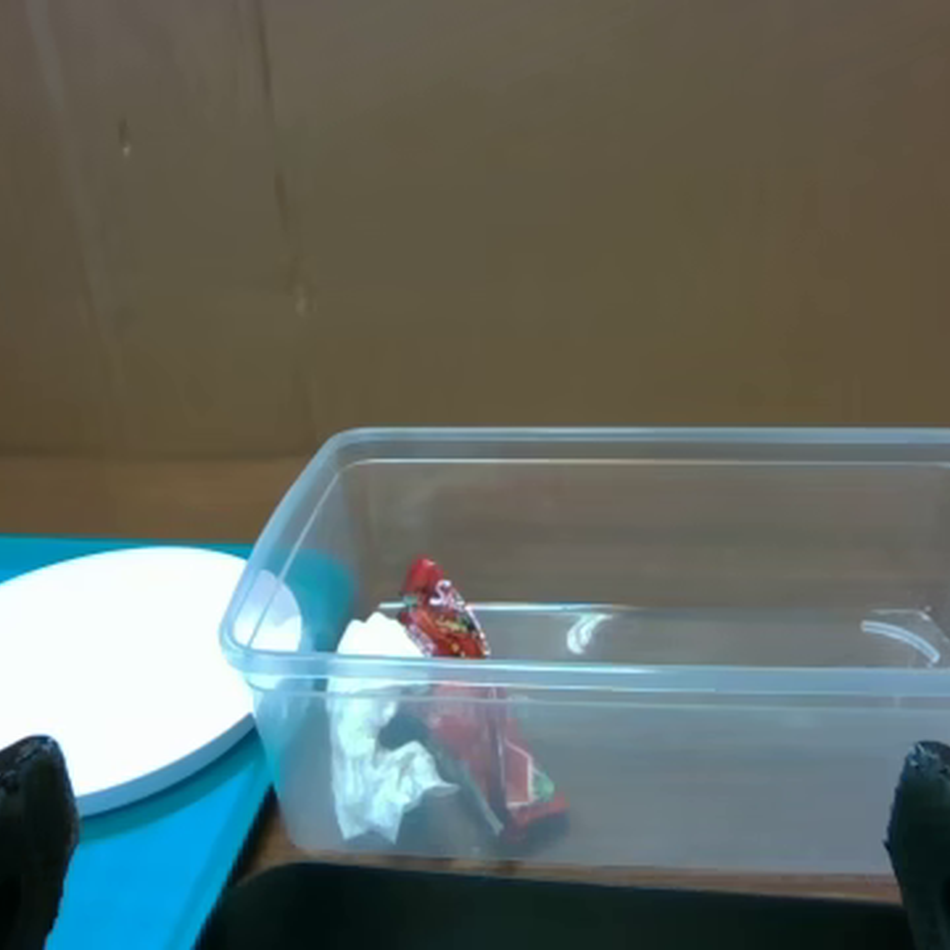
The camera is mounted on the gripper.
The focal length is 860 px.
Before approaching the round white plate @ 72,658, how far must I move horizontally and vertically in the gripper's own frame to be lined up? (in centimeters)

Left: 19.7 cm, down: 18.1 cm

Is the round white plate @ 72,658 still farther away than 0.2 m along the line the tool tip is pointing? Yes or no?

Yes

